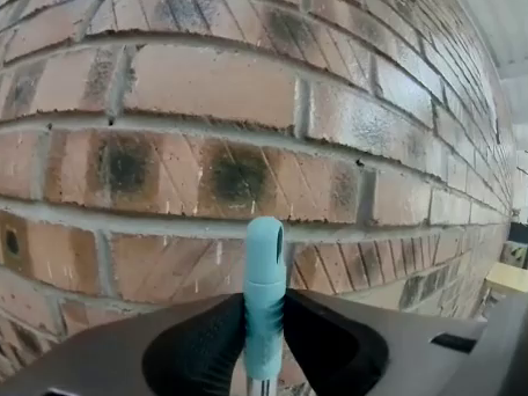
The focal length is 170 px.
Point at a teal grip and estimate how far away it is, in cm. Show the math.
Pixel: (263, 288)
Edges: (244, 298), (283, 298)
Size in the image = 283 - 244 = 39 px
True size ≈ 2.2 cm
Depth = focal length · true size / size in the image = 170 · 2.2 / 39 = 9.6 cm
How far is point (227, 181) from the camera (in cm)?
10.4
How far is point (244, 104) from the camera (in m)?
0.101
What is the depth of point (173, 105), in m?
0.090
